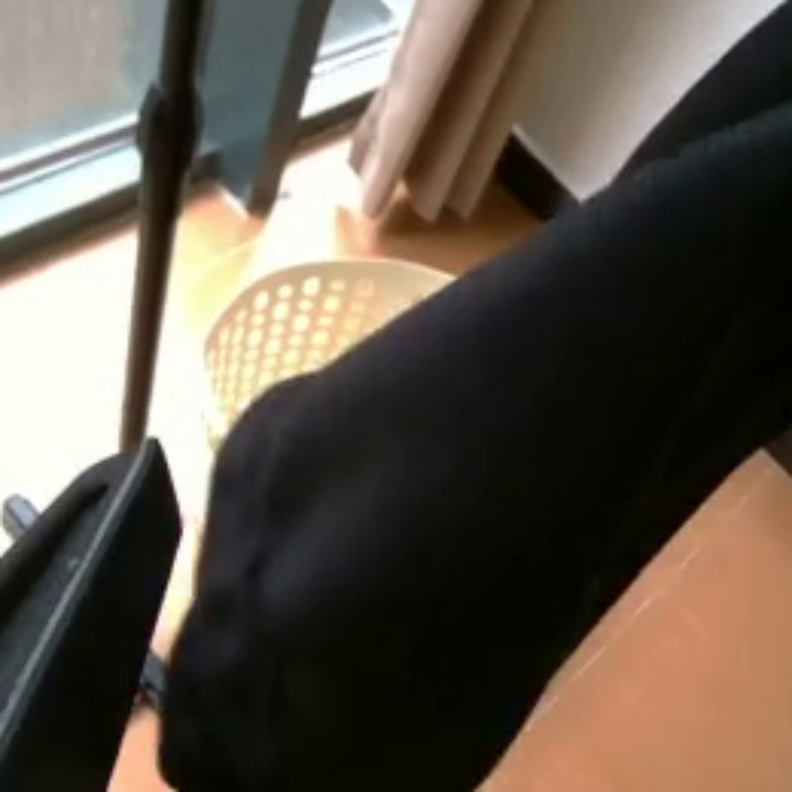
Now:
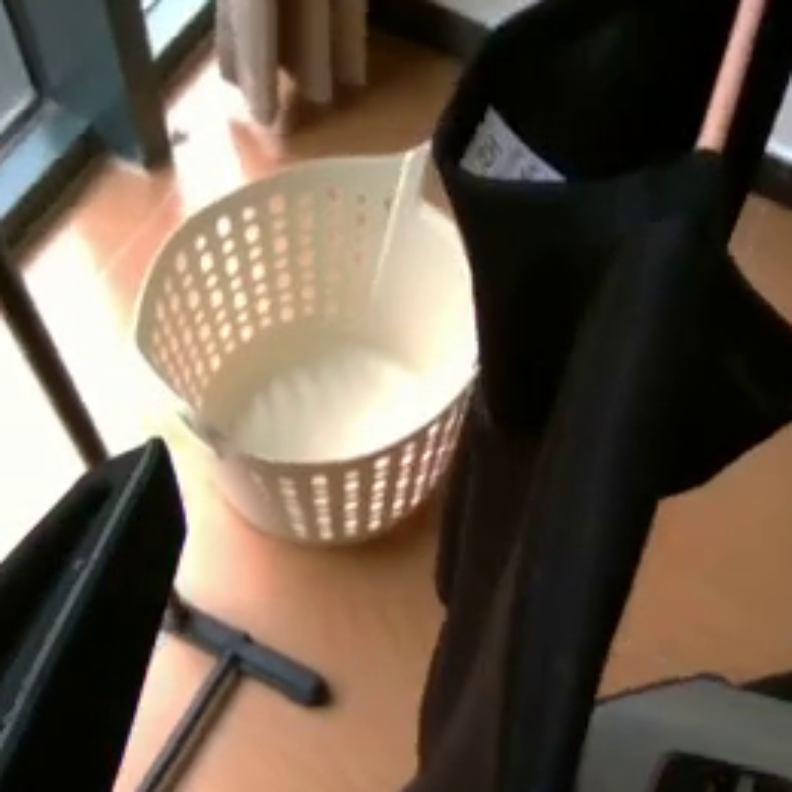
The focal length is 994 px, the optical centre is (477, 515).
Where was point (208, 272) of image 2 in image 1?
[278, 320]
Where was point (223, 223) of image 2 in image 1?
[312, 284]
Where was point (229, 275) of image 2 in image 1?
[295, 331]
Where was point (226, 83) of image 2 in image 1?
[349, 168]
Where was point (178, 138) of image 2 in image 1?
[283, 196]
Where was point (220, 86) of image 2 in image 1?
[342, 168]
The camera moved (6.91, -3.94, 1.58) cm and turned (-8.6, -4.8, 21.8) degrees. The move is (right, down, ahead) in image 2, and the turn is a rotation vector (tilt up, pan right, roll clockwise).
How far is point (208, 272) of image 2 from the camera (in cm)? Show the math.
Same point in image 1: (278, 320)
Lens distortion: small
Without the rotation = (278, 320) rotated by (8.6, 4.8, -21.8) degrees = (269, 243)
Parallax in x = 269 - 208 = 61 px
Pixels from centre = 269 - 477 = -208 px
Depth = (focal length * move right - pixels from centre * move ahead) / parallax = (994 * 6.91 - (-208) * 1.58) / 61 = (6868.54 - (-328.64)) / 61 = 7197.18 / 61 = 118.0 cm
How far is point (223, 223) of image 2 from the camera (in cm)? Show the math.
Same point in image 1: (312, 284)
Lens distortion: small
Without the rotation = (312, 284) rotated by (8.6, 4.8, -21.8) degrees = (285, 194)
Parallax in x = 285 - 223 = 62 px
Pixels from centre = 285 - 477 = -192 px
Depth = (focal length * move right - pixels from centre * move ahead) / parallax = (994 * 6.91 - (-192) * 1.58) / 62 = (6868.54 - (-303.36)) / 62 = 7171.9 / 62 = 115.7 cm
